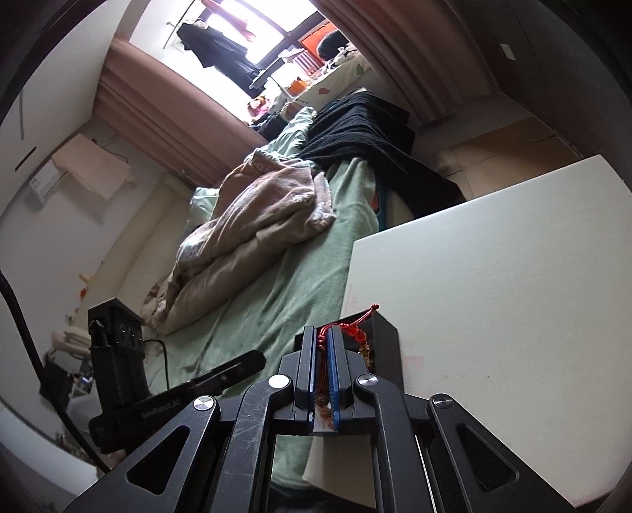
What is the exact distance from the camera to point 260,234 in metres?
0.52

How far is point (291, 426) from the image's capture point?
6.9 cm

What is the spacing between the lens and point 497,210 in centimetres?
23.1

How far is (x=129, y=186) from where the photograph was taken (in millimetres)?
1731

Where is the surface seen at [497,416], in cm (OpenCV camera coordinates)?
(14.6, 11.8, 13.1)

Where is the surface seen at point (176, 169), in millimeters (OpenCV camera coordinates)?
(-1388, -990, 1929)

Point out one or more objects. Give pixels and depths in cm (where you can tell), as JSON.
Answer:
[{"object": "red bracelet", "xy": [350, 332]}, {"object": "box", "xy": [385, 343], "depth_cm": 21.2}]

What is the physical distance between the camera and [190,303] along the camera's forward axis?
2.317 ft

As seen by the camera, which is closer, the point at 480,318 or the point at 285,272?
the point at 480,318

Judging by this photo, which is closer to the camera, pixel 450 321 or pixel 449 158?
pixel 450 321

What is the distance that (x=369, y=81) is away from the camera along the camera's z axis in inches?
45.06

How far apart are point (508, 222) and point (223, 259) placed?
634 millimetres

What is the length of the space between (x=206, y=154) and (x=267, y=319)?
6.407ft

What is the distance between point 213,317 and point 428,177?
81.3 cm

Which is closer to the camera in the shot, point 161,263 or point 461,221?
point 461,221

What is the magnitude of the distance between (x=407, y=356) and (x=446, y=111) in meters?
1.55

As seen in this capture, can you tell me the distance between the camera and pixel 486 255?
0.22 m

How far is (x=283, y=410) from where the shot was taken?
7.4 centimetres
